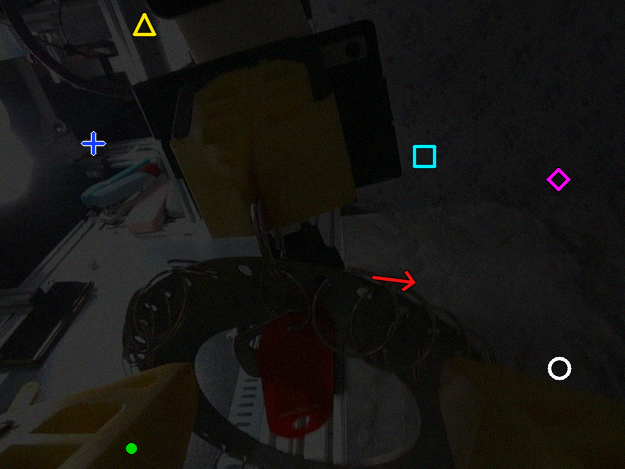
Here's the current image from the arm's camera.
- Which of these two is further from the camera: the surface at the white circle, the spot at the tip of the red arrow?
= spot at the tip of the red arrow
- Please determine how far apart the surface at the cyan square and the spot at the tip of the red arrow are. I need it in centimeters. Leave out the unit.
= 27.0
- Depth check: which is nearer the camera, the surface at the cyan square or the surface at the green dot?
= surface at the green dot
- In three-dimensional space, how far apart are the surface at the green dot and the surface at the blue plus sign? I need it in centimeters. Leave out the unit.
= 135.9
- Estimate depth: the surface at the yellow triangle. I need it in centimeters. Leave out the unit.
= 59.4
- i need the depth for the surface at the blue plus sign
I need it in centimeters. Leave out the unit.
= 120.1
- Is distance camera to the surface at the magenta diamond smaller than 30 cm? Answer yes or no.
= no
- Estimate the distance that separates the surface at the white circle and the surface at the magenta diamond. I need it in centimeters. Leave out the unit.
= 44.3
